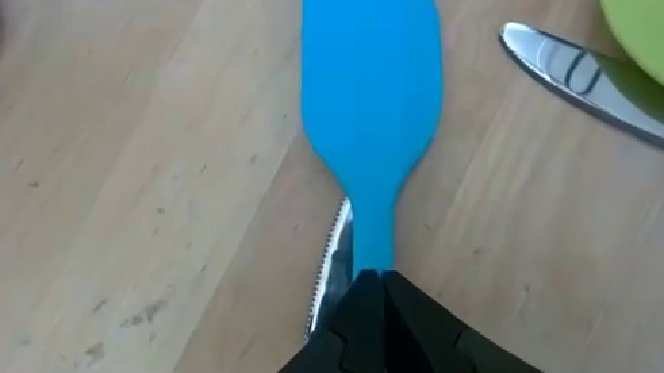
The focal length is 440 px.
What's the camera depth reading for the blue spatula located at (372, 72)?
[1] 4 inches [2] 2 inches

[1] 4 inches

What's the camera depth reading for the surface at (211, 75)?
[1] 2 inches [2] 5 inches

[2] 5 inches

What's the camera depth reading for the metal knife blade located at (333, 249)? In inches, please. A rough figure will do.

4 inches

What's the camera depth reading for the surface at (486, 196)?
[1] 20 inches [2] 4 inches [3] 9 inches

[2] 4 inches

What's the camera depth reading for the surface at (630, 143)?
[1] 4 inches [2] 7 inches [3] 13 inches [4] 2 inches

[1] 4 inches

